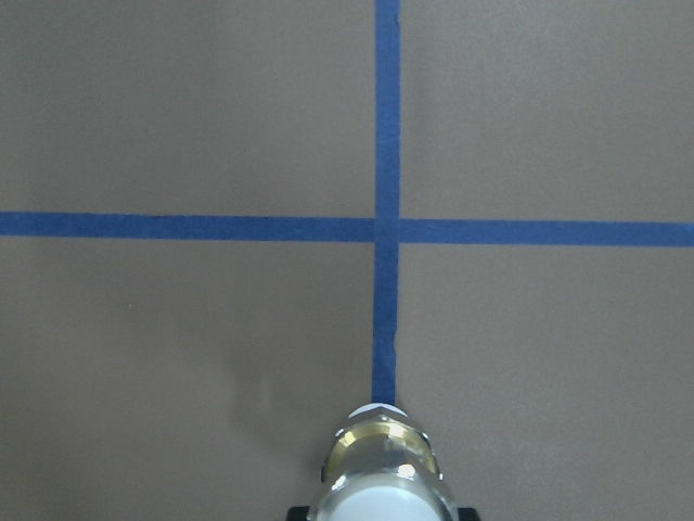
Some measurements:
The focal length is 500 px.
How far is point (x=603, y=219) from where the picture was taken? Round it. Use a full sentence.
Point (x=603, y=219) lies at roughly 20 centimeters from the camera.
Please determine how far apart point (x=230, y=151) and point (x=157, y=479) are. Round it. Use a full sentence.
Going straight from point (x=230, y=151) to point (x=157, y=479) covers 14 centimeters.
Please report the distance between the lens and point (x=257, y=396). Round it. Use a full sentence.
The estimated depth of point (x=257, y=396) from the camera is 21 centimeters.
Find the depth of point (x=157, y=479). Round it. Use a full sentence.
From the look of it, point (x=157, y=479) is 21 centimeters from the camera.
